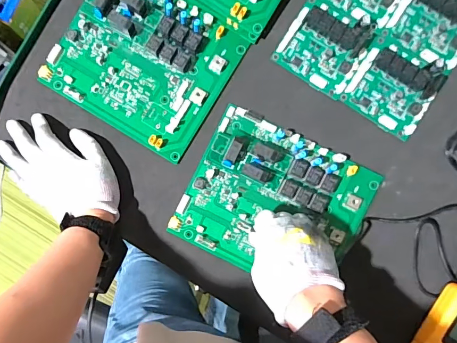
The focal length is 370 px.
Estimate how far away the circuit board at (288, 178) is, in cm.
43.5
